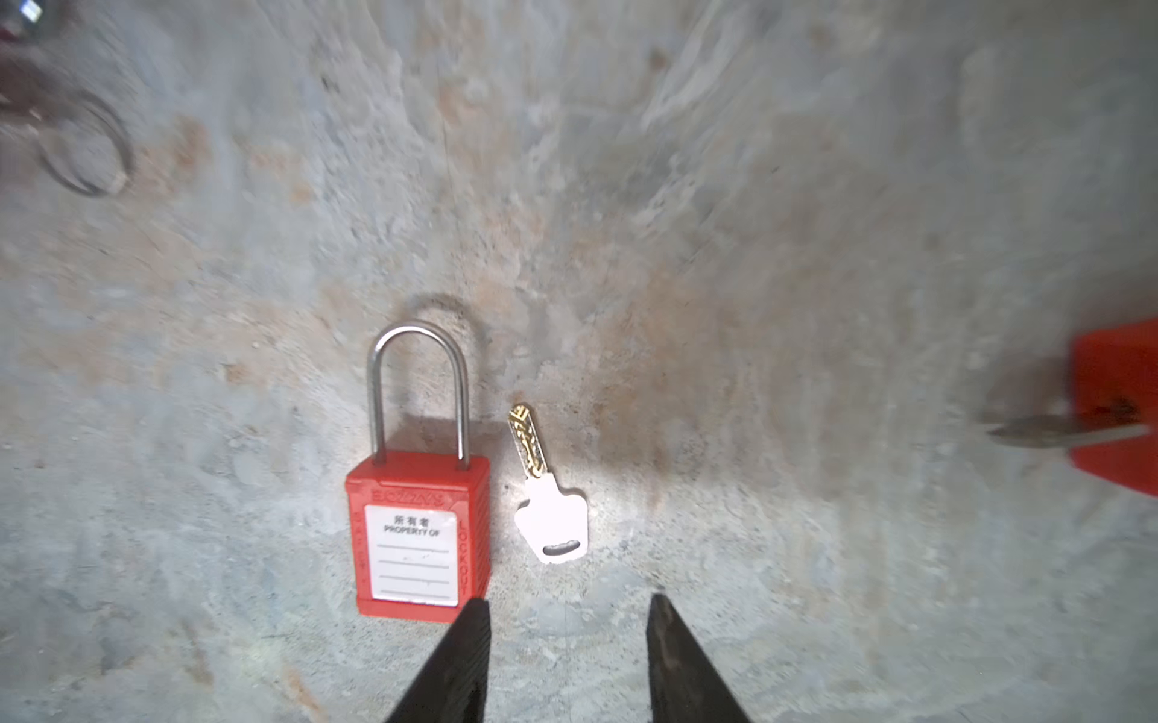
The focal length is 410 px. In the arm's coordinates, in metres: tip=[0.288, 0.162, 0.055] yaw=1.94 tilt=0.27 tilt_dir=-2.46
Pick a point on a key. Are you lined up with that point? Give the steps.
Key: pixel (552, 516)
Going straight down, the gripper lands at: (565, 520)
Gap right in the picture ≈ -0.004 m
Gap up in the picture ≈ 0.001 m
Picture right, in the arm's axes = (cos(yaw), sin(yaw)) = (cos(1.94), sin(1.94)) = (-0.361, 0.933)
Picture up, in the arm's axes = (-sin(yaw), cos(yaw)) = (-0.933, -0.361)
Move = gap right × picture right + gap up × picture up = -0.004 × (-0.361, 0.933) + 0.001 × (-0.933, -0.361) = (0.001, -0.004) m
Goal = tip + move = (0.288, 0.162) + (0.001, -0.004) = (0.289, 0.158) m
Length of the move = √(0.001² + (-0.004)²) = 0.004 m
Lined up (within 0.02 m)? 0.004 < 0.02, so yes
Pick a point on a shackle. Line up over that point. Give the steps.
Shackle: pixel (404, 327)
Going straight down, the gripper lands at: (565, 520)
Gap right in the picture ≈ -0.044 m
Gap up in the picture ≈ 0.061 m
Picture right, in the arm's axes = (cos(yaw), sin(yaw)) = (cos(1.94), sin(1.94)) = (-0.361, 0.933)
Picture up, in the arm's axes = (-sin(yaw), cos(yaw)) = (-0.933, -0.361)
Move = gap right × picture right + gap up × picture up = -0.044 × (-0.361, 0.933) + 0.061 × (-0.933, -0.361) = (-0.041, -0.063) m
Goal = tip + move = (0.288, 0.162) + (-0.041, -0.063) = (0.247, 0.099) m
Length of the move = √((-0.041)² + (-0.063)²) = 0.075 m
Lined up before the move (within 0.02 m)? 0.075 ≥ 0.02, so no
